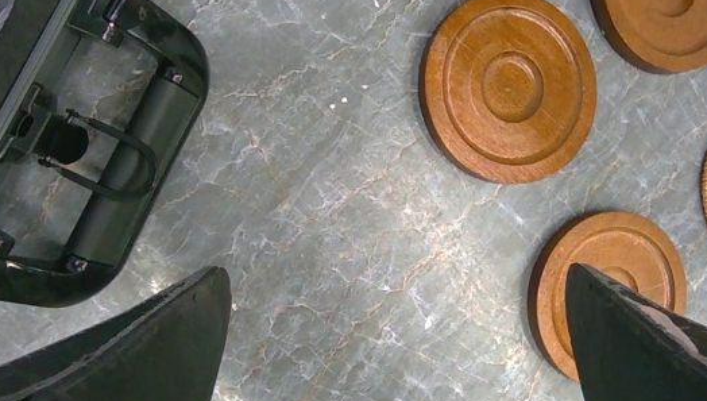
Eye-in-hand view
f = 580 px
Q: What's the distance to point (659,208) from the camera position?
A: about 36.3 cm
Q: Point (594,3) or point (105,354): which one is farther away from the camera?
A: point (594,3)
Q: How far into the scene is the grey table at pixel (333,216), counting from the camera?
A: about 31.5 cm
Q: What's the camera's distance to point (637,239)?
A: about 34.9 cm
